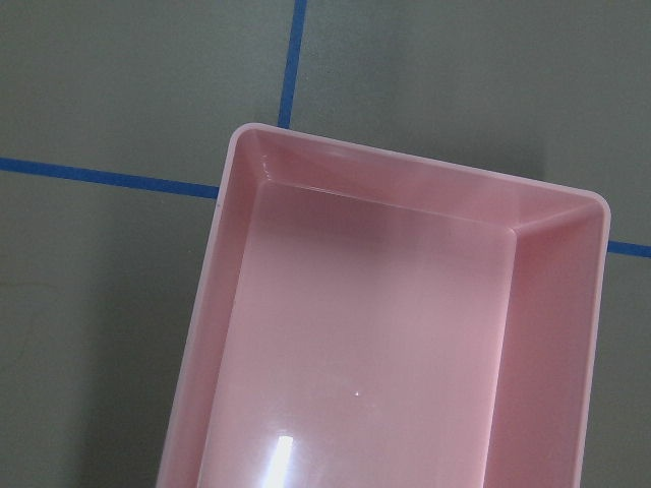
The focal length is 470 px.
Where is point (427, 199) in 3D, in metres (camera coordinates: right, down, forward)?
(0.078, -0.033, 0.365)

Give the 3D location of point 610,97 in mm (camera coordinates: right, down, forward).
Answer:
(254, -130, 419)

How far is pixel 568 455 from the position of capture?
11.68 inches

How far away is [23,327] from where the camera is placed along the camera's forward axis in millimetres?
362

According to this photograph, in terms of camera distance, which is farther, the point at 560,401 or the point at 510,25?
the point at 510,25

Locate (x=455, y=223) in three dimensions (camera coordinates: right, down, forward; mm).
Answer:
(107, -16, 394)

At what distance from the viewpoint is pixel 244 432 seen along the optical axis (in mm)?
364

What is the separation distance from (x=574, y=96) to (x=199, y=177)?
1.094 feet

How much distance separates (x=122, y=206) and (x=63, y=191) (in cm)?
4.8

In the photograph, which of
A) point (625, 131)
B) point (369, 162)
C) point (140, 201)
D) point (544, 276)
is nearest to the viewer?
point (369, 162)

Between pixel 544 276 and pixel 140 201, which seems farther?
pixel 140 201

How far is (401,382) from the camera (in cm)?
37.8

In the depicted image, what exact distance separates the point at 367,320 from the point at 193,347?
0.499ft

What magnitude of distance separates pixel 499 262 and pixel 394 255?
0.090 meters

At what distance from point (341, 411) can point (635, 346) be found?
25.6 centimetres

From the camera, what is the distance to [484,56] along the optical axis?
414 millimetres

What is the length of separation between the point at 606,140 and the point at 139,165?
401 mm

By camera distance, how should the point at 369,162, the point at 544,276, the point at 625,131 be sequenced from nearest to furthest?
the point at 369,162
the point at 544,276
the point at 625,131

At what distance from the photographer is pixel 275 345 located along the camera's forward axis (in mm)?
372

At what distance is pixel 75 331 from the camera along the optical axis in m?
0.364

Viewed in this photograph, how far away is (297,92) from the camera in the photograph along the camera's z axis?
0.397 meters

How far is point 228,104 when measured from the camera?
39.1 cm

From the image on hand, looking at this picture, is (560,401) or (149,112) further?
(149,112)
